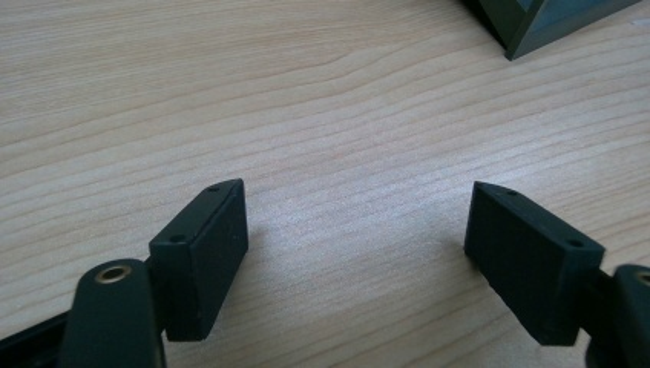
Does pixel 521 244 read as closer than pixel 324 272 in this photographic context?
Yes

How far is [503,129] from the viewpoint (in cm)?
13.3

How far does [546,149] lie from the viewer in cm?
12.8

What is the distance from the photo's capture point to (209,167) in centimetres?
12.3

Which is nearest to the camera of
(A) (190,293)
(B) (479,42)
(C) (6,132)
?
(A) (190,293)

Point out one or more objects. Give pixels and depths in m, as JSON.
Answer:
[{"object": "basket", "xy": [552, 23], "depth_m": 0.143}]

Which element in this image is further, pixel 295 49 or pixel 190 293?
pixel 295 49

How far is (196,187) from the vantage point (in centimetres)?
11.9

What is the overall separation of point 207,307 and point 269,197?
0.054 m

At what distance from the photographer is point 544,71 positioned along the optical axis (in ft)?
0.485

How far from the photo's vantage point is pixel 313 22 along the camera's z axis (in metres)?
0.162

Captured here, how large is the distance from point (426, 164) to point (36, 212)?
139 millimetres

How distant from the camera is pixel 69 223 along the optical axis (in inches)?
4.40

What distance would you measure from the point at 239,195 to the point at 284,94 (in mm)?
68

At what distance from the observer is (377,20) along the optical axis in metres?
0.163

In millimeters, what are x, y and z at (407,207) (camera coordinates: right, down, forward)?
(28, 8, 116)

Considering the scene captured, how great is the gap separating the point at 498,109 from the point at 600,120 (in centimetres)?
4.1

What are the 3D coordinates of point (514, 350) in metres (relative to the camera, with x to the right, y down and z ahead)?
(0.053, 0.047, 0.093)
